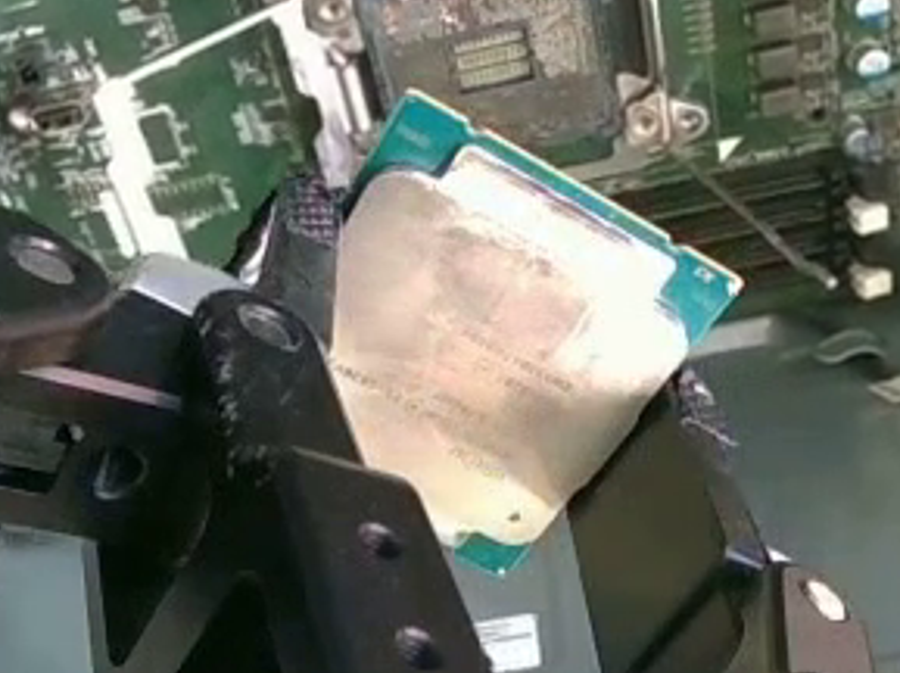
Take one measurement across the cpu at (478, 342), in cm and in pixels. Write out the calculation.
True size ≈ 4.0 cm
Endpoints: (338, 258), (627, 432)
Apparent size = √((627 − 338)² + (432 − 258)²) = 337 px
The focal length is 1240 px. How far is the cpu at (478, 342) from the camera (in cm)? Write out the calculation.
Depth = focal length × true size ÷ apparent size = 1240 × 4.0 ÷ 337 = 14.7 cm
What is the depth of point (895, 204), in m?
0.33
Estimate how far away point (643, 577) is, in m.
0.14
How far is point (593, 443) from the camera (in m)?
0.15
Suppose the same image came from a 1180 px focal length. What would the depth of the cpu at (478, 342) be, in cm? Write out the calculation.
Depth = focal length × true size ÷ apparent size = 1180 × 4.0 ÷ 337 = 14.0 cm
